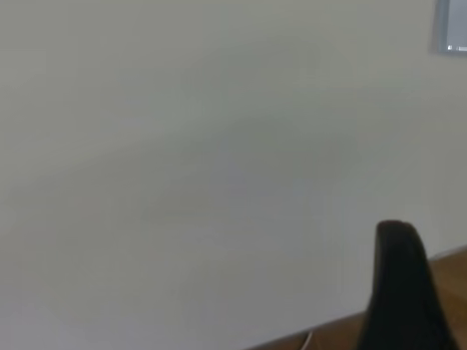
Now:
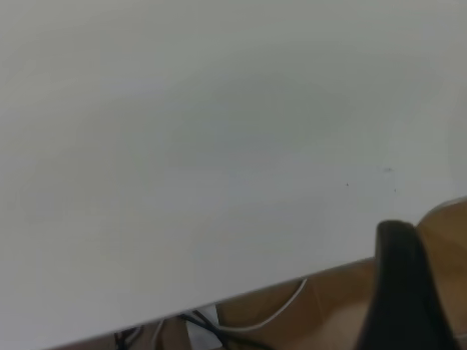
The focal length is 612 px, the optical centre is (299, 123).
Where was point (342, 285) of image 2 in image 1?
[346, 342]
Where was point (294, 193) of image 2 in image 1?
[297, 248]
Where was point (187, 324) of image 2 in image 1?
out of view
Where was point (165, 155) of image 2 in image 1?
[176, 217]
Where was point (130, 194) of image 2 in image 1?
[144, 254]
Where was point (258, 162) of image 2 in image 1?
[262, 220]
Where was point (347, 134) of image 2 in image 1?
[345, 191]
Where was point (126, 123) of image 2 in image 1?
[139, 187]
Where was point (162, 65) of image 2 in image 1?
[172, 132]
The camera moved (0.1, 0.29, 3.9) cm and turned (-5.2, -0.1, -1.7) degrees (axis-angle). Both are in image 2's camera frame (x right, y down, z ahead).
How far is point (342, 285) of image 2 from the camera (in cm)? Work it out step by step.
Match in image 1: (346, 342)
Lens distortion: small
Without the rotation = (346, 342) rotated by (5.2, 0.1, 1.7) degrees = (340, 282)
Disparity in y = 282 - 285 = -3 px, too small to triangulate
Estimated depth ≈ 113.7 cm
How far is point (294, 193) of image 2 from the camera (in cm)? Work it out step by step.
Match in image 1: (297, 248)
Lens distortion: small
Without the rotation = (297, 248) rotated by (5.2, 0.1, 1.7) degrees = (295, 191)
Disparity in y = 191 - 193 = -2 px, too small to triangulate
Estimated depth ≈ 46.4 cm
